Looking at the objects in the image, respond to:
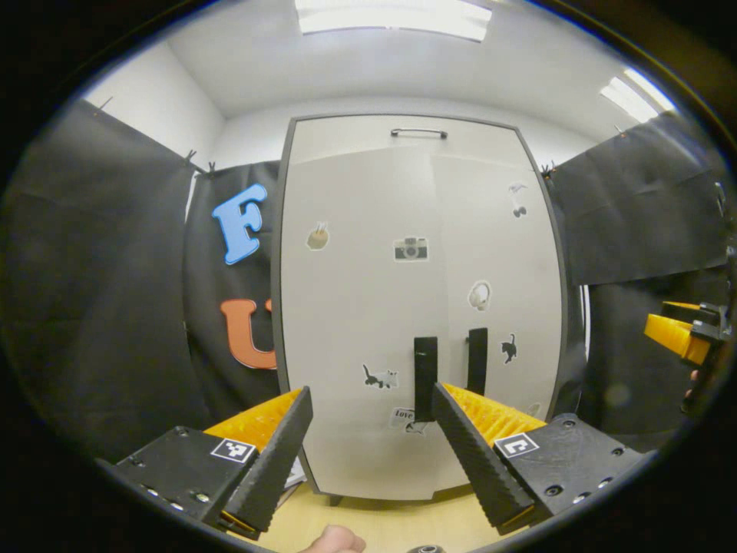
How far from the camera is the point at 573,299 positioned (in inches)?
29.34

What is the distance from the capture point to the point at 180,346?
0.660 m

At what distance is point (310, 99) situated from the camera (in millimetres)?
1334

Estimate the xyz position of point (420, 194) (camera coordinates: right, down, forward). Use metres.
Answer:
(0.081, -0.146, 0.361)

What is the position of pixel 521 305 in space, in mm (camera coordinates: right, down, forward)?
(244, 51, 335)

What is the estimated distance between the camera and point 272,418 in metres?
0.095

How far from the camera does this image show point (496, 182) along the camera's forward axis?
36.6 centimetres

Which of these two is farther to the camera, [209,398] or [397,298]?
[209,398]

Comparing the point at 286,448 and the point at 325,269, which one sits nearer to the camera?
the point at 286,448

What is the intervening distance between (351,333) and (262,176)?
919 mm

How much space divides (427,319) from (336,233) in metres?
0.192

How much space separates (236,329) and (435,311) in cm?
79.8

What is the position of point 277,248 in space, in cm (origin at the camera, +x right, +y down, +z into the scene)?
(-14.2, -5.0, 36.4)

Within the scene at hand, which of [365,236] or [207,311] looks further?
[207,311]

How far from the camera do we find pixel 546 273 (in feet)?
1.123

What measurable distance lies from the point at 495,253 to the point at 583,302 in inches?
32.99

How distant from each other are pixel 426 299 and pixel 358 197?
8.00 inches

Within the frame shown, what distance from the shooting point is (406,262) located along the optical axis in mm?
344

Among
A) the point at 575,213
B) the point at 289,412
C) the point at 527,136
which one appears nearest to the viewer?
the point at 289,412

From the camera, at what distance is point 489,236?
34.9 centimetres

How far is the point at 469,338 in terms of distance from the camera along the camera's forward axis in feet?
1.074

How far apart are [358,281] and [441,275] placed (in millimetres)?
118

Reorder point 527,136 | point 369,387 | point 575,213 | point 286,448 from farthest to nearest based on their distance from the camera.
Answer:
point 527,136
point 575,213
point 369,387
point 286,448
